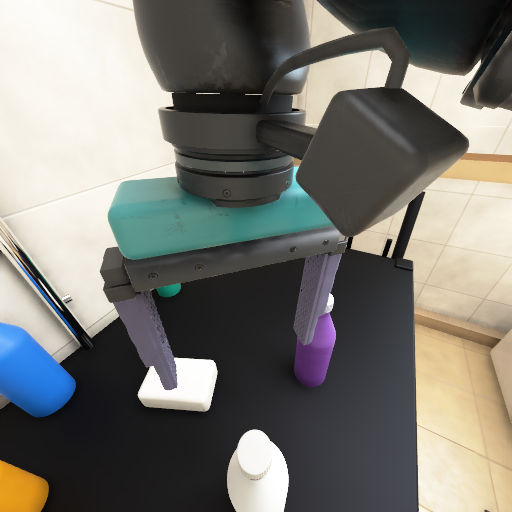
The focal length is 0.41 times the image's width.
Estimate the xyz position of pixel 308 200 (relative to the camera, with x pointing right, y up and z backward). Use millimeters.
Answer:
(29, 31, -126)

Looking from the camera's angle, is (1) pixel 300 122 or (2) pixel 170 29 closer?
(2) pixel 170 29

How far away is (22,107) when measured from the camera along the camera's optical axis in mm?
366

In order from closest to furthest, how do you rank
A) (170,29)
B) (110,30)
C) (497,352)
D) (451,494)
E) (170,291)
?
1. (170,29)
2. (110,30)
3. (170,291)
4. (451,494)
5. (497,352)

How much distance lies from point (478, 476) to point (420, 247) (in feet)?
3.52

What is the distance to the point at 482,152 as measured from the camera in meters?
1.04

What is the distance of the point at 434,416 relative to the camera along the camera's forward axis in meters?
1.14

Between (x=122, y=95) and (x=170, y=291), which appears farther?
(x=170, y=291)

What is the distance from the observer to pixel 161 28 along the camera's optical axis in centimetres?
7.2

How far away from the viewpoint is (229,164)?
9.5 centimetres

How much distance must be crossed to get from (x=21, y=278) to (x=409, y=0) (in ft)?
1.98

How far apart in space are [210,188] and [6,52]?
0.50m

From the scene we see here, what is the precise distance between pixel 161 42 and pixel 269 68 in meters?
0.04

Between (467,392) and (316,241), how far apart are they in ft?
5.61

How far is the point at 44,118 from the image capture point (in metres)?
0.39

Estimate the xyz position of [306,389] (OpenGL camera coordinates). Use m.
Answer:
(0.100, -0.264, -0.448)

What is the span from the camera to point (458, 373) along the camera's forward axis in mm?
1304

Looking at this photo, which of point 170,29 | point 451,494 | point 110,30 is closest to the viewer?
point 170,29

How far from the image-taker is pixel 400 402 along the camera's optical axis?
0.42 m

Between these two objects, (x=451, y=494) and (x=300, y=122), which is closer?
(x=300, y=122)

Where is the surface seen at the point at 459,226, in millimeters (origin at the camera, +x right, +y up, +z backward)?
(1105, 160, -1231)

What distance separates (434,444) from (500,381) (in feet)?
1.85

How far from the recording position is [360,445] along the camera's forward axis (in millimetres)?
374
